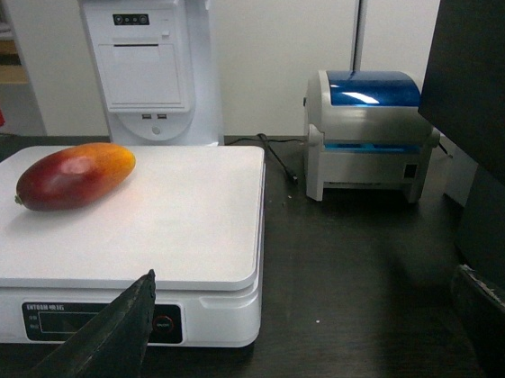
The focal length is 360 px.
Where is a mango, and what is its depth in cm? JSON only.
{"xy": [76, 175], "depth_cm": 35.3}
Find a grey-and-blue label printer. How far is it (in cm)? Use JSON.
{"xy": [367, 132], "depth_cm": 51.5}
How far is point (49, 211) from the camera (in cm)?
37.7
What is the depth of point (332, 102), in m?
0.510
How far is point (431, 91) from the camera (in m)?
0.406
